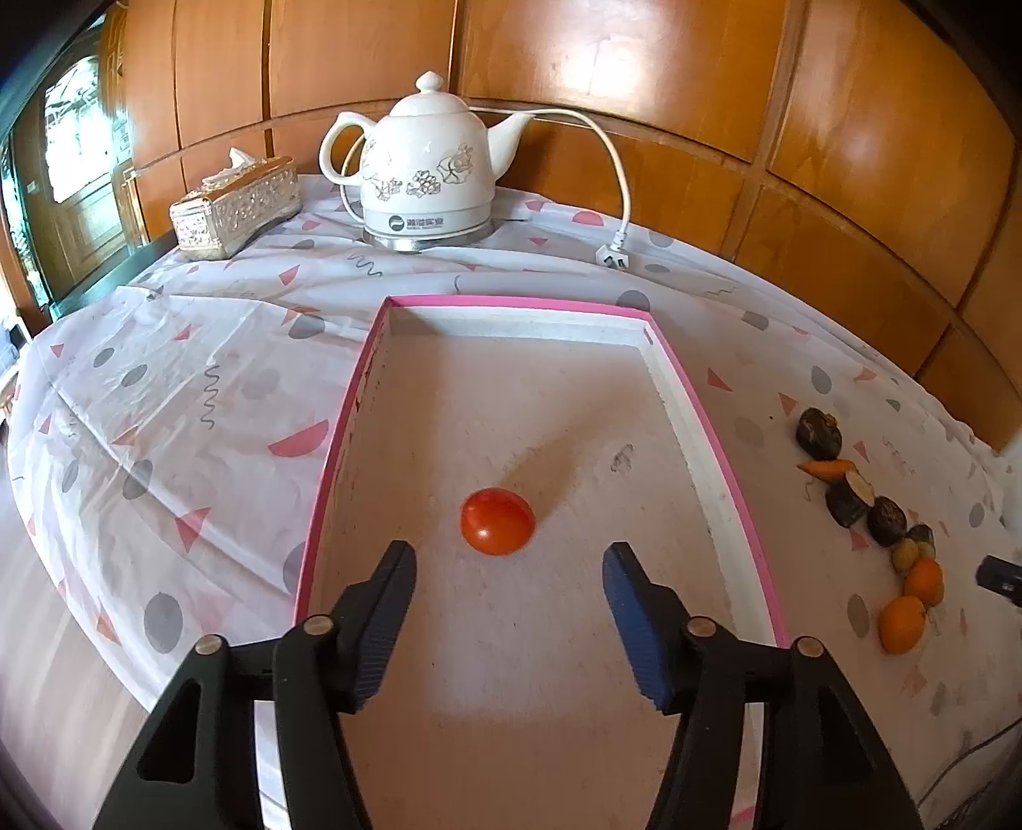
**check: width of the red tomato at [497, 521] < 2 cm? Answer yes or no.**
no

**Figure out whether the red tomato at [497, 521] or the white kettle at [424, 175] is nearer the camera.**
the red tomato

**What is the distance between the camera and the pink-rimmed tray at [695, 408]?**
20.5 cm

